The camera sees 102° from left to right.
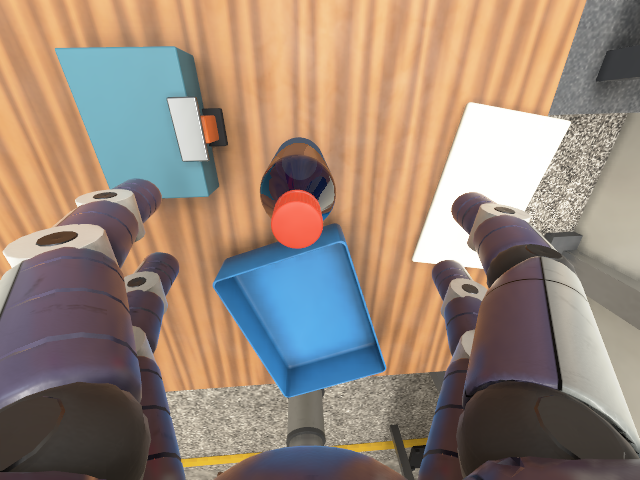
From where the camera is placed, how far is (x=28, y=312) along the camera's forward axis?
64mm

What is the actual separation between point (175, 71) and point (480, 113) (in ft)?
1.087

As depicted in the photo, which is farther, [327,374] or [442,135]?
[327,374]

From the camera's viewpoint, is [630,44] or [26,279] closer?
[26,279]

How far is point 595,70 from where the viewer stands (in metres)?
0.607

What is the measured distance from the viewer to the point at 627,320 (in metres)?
1.059

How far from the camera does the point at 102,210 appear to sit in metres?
0.124

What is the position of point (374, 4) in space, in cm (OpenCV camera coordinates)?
(5.5, -23.9, 26.3)

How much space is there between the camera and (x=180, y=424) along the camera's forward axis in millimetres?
1840

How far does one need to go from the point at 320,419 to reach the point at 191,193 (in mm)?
1066

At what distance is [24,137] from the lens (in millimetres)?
296

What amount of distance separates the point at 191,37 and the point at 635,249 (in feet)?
5.488

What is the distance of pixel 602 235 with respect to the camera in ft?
3.923

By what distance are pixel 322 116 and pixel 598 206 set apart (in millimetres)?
1574

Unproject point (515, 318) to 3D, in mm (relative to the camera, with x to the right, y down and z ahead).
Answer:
(55, 22, 73)

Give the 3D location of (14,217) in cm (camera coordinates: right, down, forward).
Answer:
(-39.6, -2.9, 33.6)

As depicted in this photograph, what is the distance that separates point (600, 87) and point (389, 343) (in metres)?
0.793

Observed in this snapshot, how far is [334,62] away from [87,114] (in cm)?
25.3

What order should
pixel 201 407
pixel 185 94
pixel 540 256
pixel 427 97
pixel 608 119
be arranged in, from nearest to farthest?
pixel 540 256
pixel 185 94
pixel 427 97
pixel 608 119
pixel 201 407

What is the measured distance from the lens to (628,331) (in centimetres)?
111.5

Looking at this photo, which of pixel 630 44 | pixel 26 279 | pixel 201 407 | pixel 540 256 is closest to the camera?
pixel 26 279

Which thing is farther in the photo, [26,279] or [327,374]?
[327,374]

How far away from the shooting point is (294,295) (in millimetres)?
417
